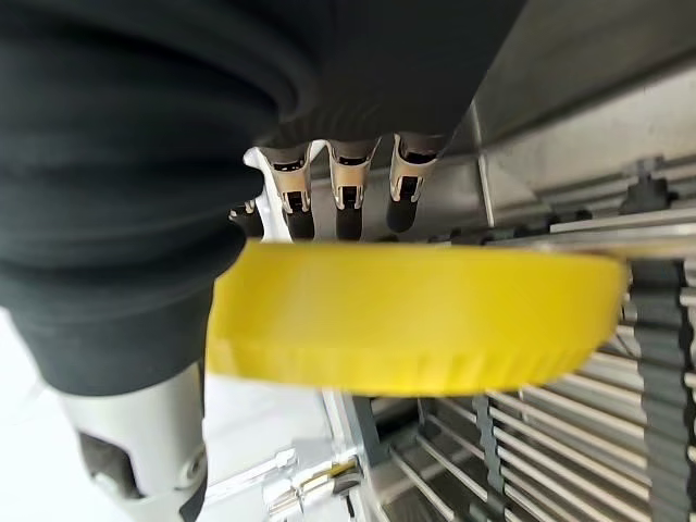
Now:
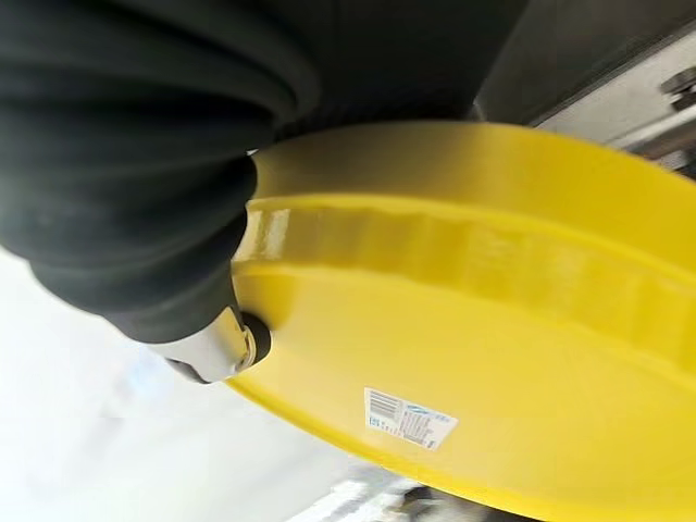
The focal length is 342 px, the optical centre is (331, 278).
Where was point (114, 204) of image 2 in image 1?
on the gripper
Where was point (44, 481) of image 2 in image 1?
out of view
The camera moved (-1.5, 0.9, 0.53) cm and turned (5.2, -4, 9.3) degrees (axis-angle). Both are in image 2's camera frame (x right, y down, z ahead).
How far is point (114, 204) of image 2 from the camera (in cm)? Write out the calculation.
In image 1: it moves with the camera, so can't triangulate
Estimated depth ≈ 4.6 cm
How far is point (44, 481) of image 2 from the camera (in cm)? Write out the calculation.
In image 1: out of view, so can't triangulate
Estimated depth ≈ 42.7 cm
